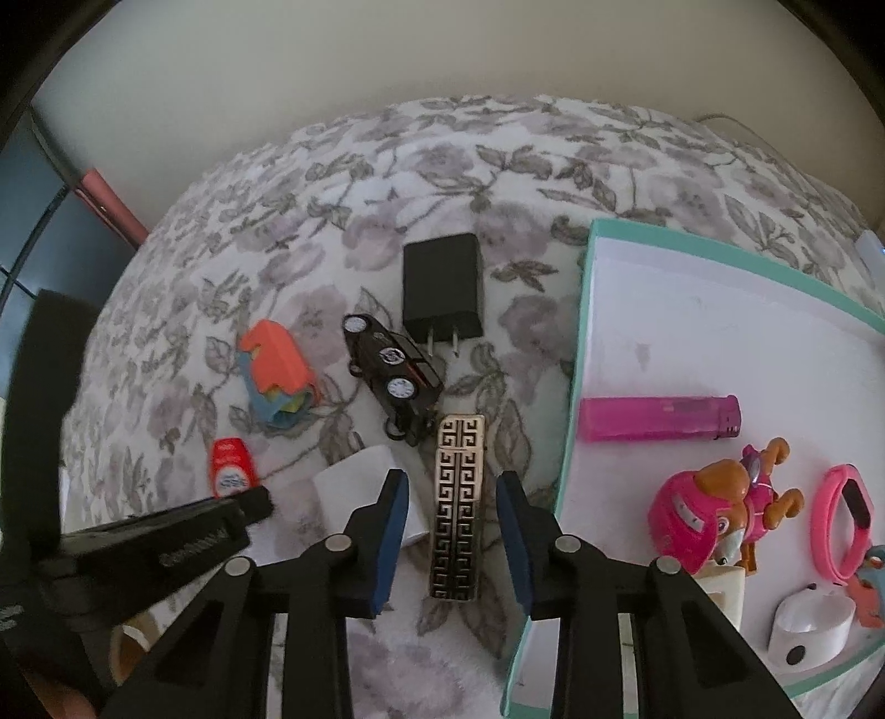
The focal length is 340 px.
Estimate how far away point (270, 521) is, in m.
0.16
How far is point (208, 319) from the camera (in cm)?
25.1
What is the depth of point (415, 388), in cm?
14.3
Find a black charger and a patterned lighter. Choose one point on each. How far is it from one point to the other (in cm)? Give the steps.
Black charger: pixel (441, 268), depth: about 16.7 cm
Patterned lighter: pixel (456, 545), depth: about 12.7 cm
Difference in the image plane: about 12.5 cm
Depth difference = 16.7 - 12.7 = 4.0 cm
Distance = sqrt(difference in the image plane^2 + depth difference^2) = sqrt(12.5^2 + 4.0^2) = 13.1 cm
